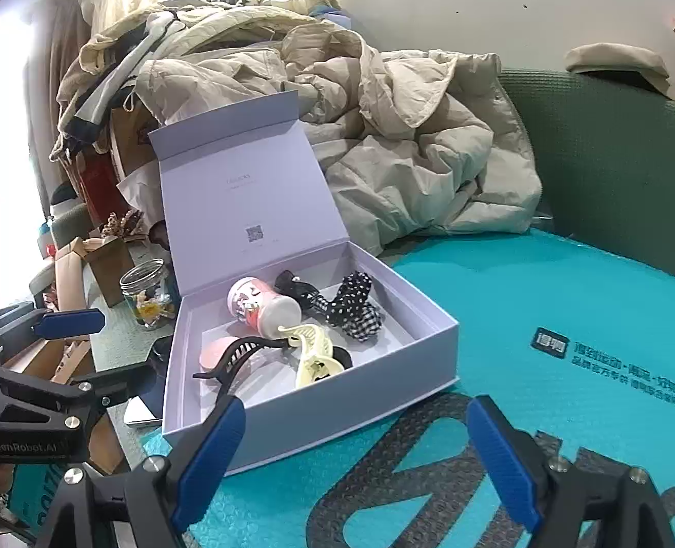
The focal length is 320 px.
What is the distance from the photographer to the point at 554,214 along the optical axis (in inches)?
19.17

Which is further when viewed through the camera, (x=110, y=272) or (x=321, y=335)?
(x=110, y=272)

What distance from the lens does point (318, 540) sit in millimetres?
144

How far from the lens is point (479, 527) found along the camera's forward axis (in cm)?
13.3

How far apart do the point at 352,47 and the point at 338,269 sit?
504 millimetres

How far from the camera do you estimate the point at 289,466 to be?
7.74 inches

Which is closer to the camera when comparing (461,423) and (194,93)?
(461,423)

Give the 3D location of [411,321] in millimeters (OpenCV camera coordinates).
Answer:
(69, 44, 288)

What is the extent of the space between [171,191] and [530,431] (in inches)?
19.48

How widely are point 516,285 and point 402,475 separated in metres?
0.28

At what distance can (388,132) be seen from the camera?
456 millimetres

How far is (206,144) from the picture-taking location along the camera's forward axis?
1.384 feet

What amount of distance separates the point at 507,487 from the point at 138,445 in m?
0.31

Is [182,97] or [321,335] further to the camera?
[182,97]

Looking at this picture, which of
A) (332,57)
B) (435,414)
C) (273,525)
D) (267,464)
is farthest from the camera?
(332,57)

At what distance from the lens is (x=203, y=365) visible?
0.28 m

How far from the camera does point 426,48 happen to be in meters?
0.64

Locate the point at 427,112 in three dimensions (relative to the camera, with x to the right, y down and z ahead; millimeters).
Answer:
(133, -253, 428)

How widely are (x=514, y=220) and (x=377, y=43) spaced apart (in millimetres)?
666

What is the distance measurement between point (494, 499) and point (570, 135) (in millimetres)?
570

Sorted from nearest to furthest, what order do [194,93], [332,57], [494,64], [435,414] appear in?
[435,414] → [194,93] → [494,64] → [332,57]

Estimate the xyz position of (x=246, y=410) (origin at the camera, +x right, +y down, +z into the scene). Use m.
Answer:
(-0.057, 0.082, 0.176)

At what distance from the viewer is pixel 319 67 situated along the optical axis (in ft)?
1.72
